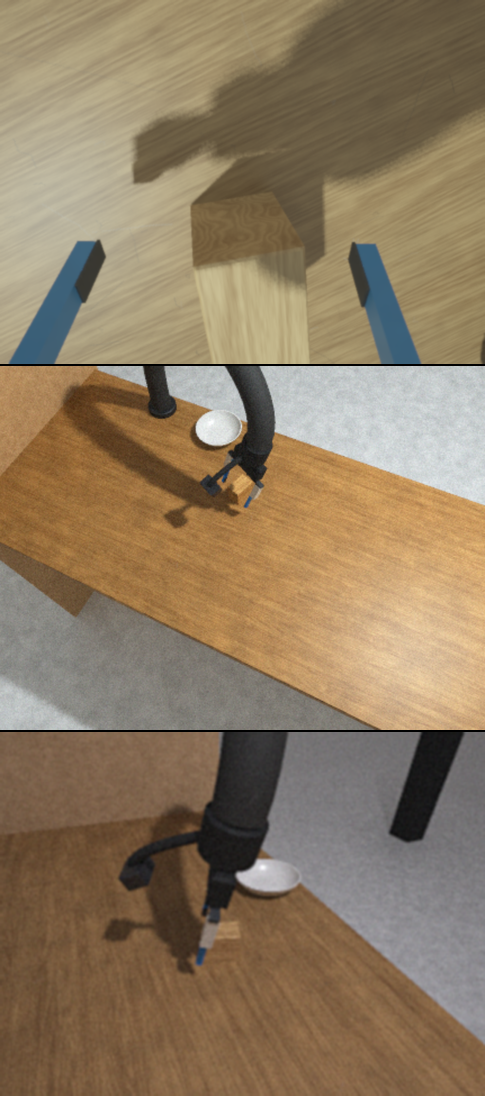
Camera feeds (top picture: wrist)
### Is the block at pixel (250, 282) out past 24 centimetres from the camera? Return JSON.
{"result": false}

### What's the depth to pixel (61, 148)? Use centimeters. Return JSON.
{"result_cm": 14.8}

### Depth order question: does pixel (26, 228) come after pixel (461, 181) going away from the camera? Return JSON.
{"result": false}

### What depth does the camera see pixel (191, 320) at? Use centimeters. Return JSON.
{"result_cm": 19.1}

### How far from the camera would you say pixel (372, 151) is? Use centimeters. Return JSON.
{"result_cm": 17.1}

